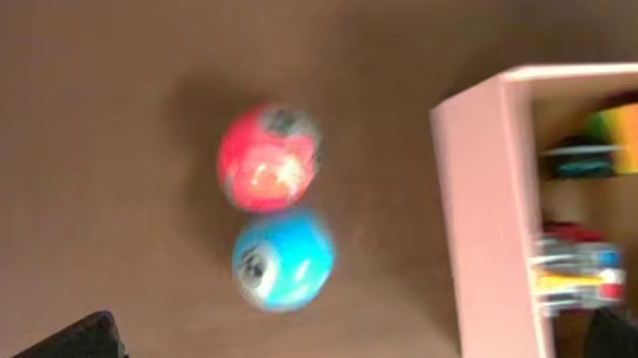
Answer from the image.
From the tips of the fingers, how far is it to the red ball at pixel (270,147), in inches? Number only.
7.5
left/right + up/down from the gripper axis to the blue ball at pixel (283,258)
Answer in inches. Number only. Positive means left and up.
1.6, -3.7
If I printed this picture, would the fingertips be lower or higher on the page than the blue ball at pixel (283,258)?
lower
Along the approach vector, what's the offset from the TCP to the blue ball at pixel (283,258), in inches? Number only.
5.8
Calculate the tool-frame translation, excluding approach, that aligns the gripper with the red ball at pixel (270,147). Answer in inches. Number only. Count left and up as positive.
2.0, -1.6
